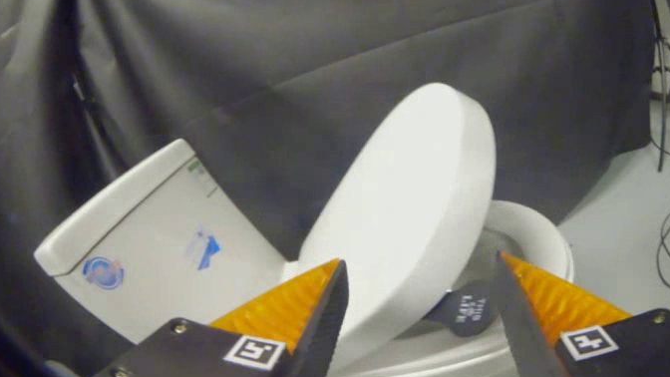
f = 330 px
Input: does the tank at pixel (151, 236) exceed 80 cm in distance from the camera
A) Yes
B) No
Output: B) No
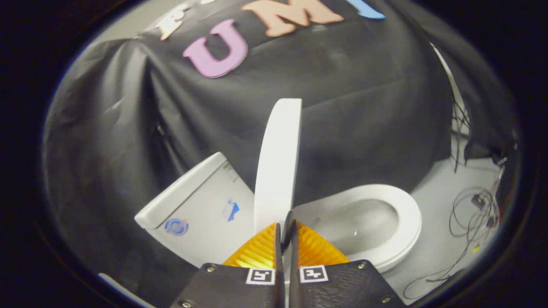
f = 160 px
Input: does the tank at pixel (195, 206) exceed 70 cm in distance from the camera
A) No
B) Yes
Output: A) No
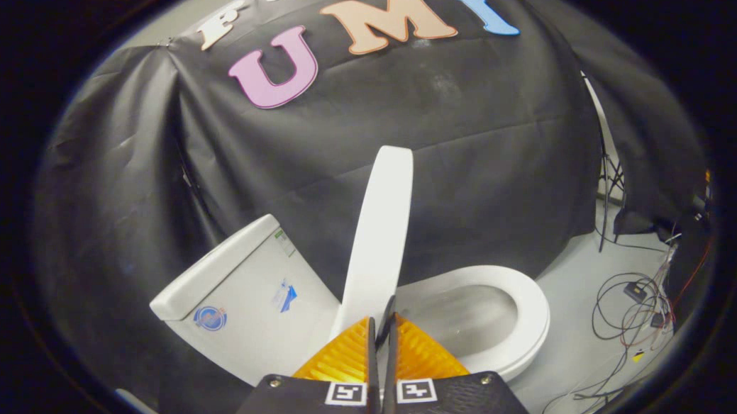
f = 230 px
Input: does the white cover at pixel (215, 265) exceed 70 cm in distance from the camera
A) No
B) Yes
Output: A) No
